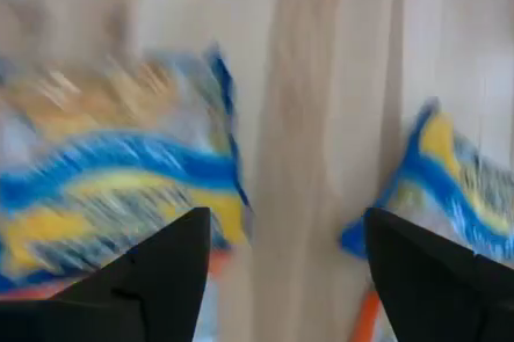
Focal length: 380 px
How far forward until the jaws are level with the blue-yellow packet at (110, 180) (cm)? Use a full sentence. Projected onto the approach axis, the distance from the fingertips to the blue-yellow packet at (110, 180) comes to 9.6 centimetres.
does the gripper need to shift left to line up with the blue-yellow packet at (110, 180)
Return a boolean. true
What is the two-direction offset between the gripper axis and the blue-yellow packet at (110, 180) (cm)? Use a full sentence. Aligning the claw with the blue-yellow packet at (110, 180) in the gripper's frame takes 9.0 centimetres to the left and 2.7 centimetres down.
